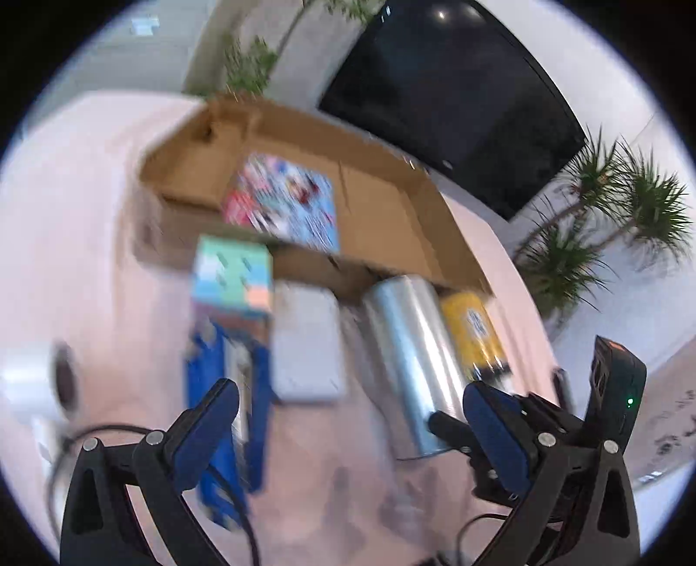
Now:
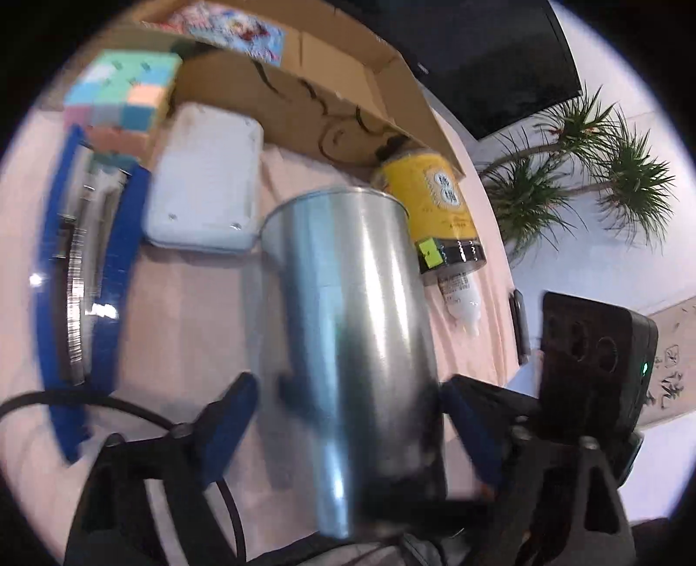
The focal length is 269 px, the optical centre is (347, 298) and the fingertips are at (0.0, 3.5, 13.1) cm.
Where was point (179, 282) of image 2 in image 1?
[299, 424]
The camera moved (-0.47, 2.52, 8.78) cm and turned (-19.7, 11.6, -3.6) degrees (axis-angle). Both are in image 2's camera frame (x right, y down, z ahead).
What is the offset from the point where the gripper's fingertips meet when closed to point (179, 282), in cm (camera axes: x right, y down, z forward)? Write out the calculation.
In image 1: (299, 424)
Lens distortion: too large to triangulate
Depth ~ 14.3 cm
Right of the camera ~ -10.5 cm
Down from the camera ~ -1.0 cm
From the fingertips = (right, down, depth) - fingertips = (-10.5, -1.0, 14.3) - (0.0, 3.5, 13.1) = (-10.5, -4.5, 1.2) cm
If I closed now, would that point be between the fingertips? no
